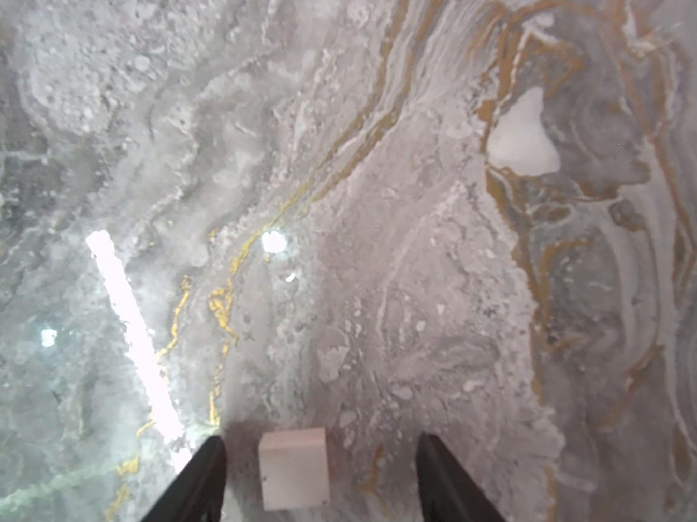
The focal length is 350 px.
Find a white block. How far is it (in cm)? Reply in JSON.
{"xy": [291, 452], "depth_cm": 9.3}
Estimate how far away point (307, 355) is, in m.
0.10
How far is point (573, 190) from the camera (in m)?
0.09
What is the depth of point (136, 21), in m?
0.09
